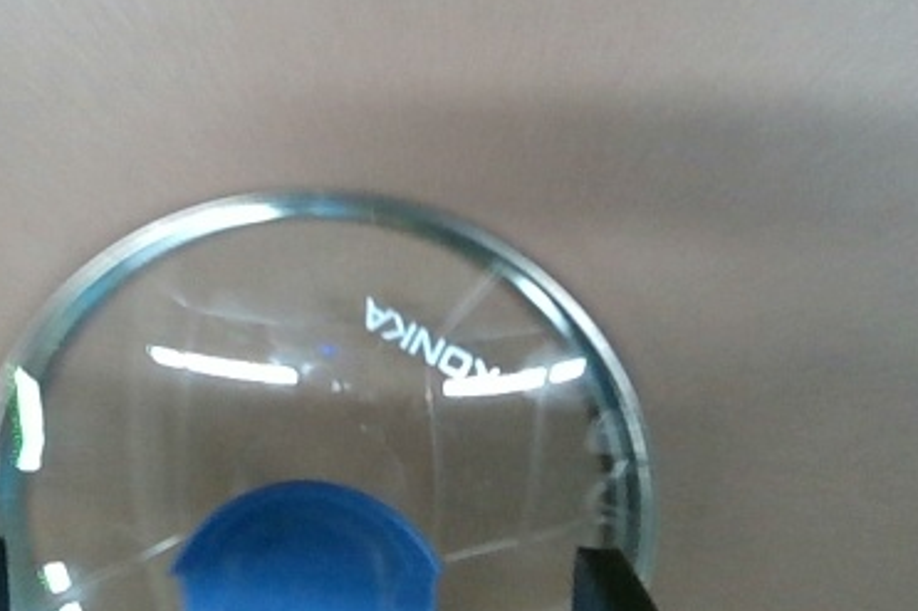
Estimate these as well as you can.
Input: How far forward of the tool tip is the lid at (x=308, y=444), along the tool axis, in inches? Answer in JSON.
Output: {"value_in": 3.3}
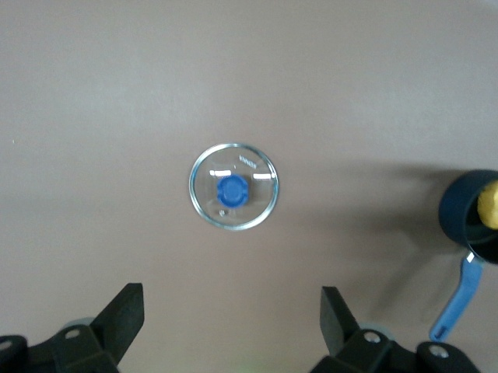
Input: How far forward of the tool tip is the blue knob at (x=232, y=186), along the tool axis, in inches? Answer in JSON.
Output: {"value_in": 14.8}
